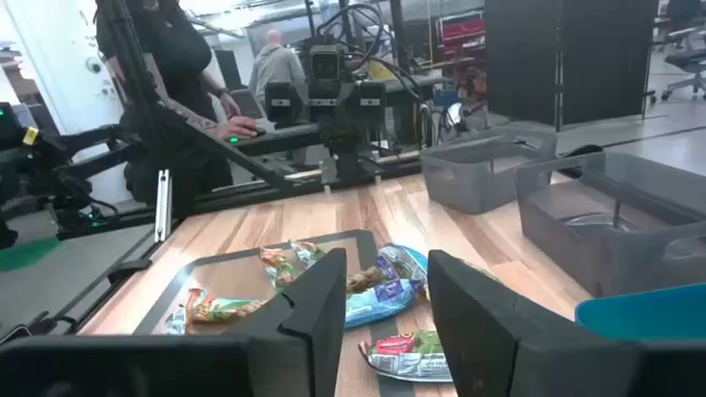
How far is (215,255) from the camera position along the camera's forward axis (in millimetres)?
560

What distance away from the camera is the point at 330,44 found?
0.604m

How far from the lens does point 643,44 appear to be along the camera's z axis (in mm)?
3594

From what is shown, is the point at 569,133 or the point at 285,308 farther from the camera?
the point at 569,133

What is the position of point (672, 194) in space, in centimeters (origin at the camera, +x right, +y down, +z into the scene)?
(34.7, -0.7, 38.8)

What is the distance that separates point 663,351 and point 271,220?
0.651m

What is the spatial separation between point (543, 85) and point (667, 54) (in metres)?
2.027

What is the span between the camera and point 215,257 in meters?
0.552

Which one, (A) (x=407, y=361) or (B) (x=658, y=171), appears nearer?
(A) (x=407, y=361)

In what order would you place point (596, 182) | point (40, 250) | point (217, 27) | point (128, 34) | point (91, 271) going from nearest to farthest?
point (596, 182)
point (128, 34)
point (91, 271)
point (40, 250)
point (217, 27)

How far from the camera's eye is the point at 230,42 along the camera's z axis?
4316mm

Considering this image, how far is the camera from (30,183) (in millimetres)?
696

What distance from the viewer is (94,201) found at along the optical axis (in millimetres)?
797

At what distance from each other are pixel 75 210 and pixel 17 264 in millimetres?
3263

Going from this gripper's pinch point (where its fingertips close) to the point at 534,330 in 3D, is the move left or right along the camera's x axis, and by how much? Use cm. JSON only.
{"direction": "right", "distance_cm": 2.0}

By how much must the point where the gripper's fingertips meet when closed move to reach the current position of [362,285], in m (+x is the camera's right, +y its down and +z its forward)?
(-0.002, 0.068, 0.264)

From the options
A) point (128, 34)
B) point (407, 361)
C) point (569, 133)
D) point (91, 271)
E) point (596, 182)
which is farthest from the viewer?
point (569, 133)

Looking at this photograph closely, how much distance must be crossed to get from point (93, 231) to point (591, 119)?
15.033ft

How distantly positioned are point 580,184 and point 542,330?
1.573 ft

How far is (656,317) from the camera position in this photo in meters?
0.238

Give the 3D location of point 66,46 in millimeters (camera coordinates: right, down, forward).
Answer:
(-2938, -1580, 3627)

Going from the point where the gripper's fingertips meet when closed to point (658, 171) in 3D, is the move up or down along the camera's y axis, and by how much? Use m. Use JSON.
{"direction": "up", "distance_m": 0.052}

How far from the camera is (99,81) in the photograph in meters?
3.889

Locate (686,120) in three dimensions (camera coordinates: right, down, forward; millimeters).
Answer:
(3270, -795, 3495)

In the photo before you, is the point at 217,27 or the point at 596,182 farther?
the point at 217,27

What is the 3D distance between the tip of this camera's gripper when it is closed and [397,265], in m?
0.289

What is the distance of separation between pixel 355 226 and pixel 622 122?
14.544 feet
